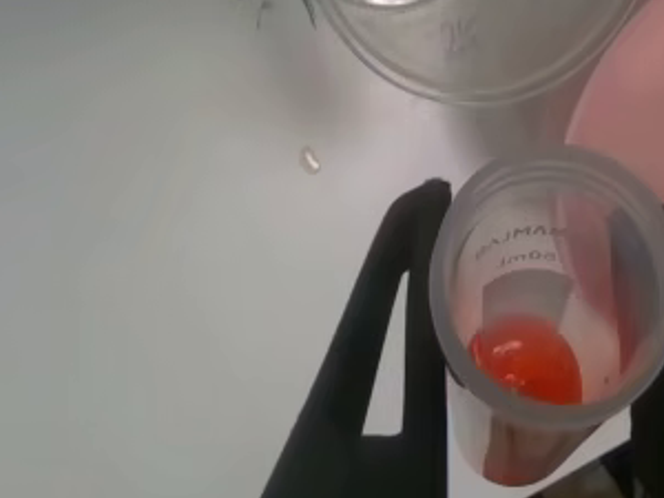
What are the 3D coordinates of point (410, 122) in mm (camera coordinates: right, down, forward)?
(30, -47, 269)

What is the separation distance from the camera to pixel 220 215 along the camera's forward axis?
276mm

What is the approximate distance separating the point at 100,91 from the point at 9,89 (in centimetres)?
2.6

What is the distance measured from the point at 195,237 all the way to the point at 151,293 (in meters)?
0.028

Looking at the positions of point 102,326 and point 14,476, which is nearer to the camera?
point 102,326

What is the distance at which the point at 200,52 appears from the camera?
250 mm

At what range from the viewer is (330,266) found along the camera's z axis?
0.291m

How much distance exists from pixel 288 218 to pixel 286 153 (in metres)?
0.025

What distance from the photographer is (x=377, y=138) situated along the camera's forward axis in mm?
270

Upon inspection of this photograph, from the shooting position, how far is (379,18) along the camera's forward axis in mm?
251

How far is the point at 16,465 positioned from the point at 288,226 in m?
0.145

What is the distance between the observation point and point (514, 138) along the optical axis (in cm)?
27.7

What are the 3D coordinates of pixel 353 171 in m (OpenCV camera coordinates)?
(0.009, -0.029, 0.275)

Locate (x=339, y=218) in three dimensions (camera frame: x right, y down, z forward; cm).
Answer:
(0.4, -1.2, 28.2)

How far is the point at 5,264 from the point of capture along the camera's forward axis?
27.4 centimetres

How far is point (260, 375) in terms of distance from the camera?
308 millimetres

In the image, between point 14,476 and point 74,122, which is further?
point 14,476

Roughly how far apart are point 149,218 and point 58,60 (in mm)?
59

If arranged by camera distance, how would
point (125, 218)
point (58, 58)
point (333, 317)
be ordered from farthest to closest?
point (333, 317) → point (125, 218) → point (58, 58)

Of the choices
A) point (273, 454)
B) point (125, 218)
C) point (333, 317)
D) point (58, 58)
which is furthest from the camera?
point (273, 454)

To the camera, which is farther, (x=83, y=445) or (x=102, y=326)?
(x=83, y=445)

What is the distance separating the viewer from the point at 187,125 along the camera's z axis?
0.260 meters

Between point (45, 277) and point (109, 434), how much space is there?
0.241 feet
